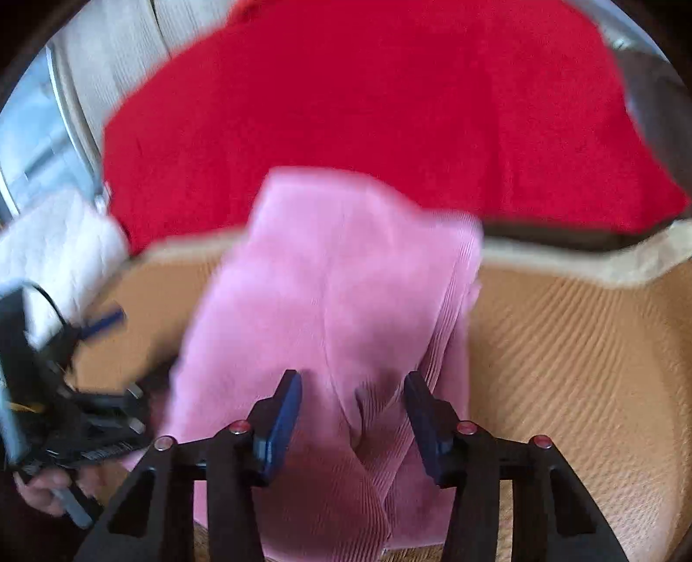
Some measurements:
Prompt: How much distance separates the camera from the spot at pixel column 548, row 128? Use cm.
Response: 20.2 centimetres.

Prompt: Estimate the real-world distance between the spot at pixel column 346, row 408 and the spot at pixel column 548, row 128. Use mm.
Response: 341 millimetres.

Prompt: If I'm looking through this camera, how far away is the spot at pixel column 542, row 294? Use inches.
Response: 7.1 inches.

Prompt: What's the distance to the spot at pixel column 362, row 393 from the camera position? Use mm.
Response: 123 millimetres.

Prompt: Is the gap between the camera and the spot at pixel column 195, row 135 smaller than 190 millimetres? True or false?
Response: False.

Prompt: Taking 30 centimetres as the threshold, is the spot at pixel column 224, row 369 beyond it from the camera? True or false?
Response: False.

